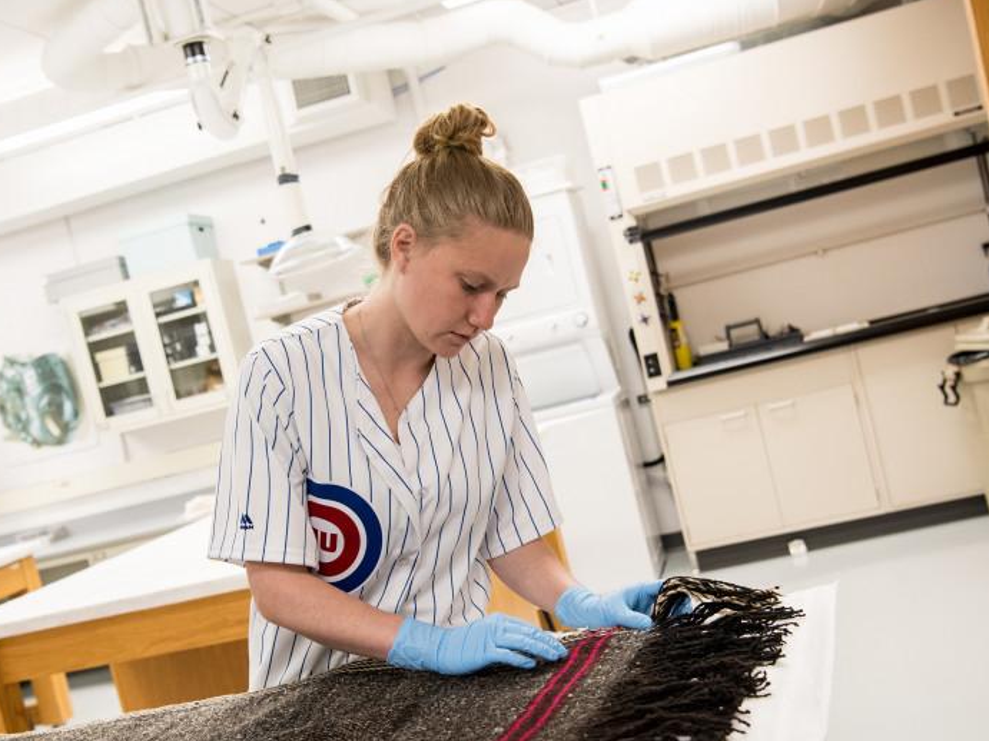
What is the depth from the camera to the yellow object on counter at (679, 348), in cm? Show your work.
Opposite edges: (676, 319), (686, 370)
Physical size across the line of sight ≈ 26.5 cm
Apparent size = √((686 − 676)² + (370 − 319)²) = 52 px
Focal length ≈ 1050 px
Depth = focal length × physical size ÷ apparent size = 1050 × 26.5 ÷ 52 = 535.1 cm
